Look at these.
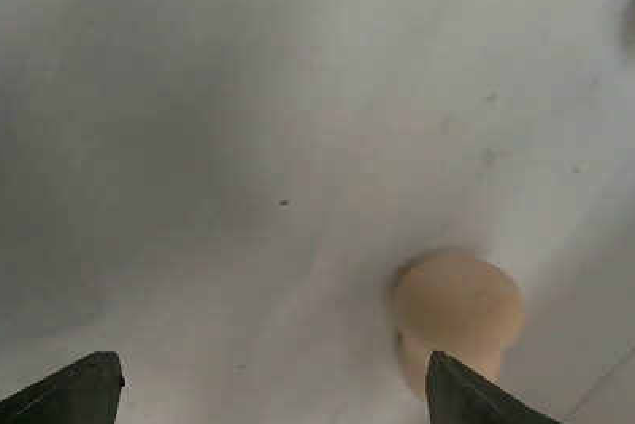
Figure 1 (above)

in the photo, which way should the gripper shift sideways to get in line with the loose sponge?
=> Right.
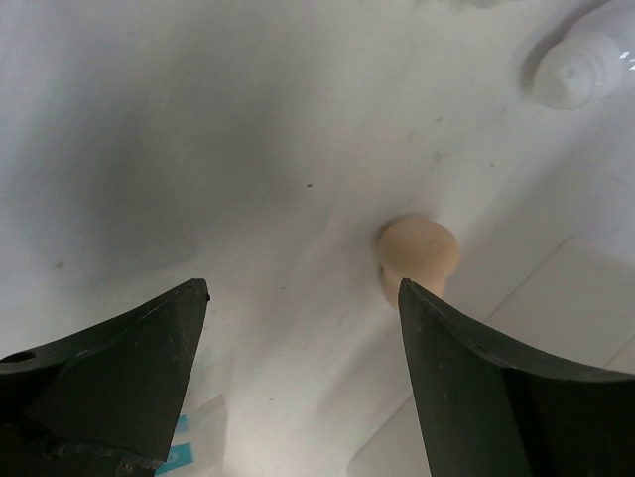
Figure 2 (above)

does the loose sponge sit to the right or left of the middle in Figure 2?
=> Right.
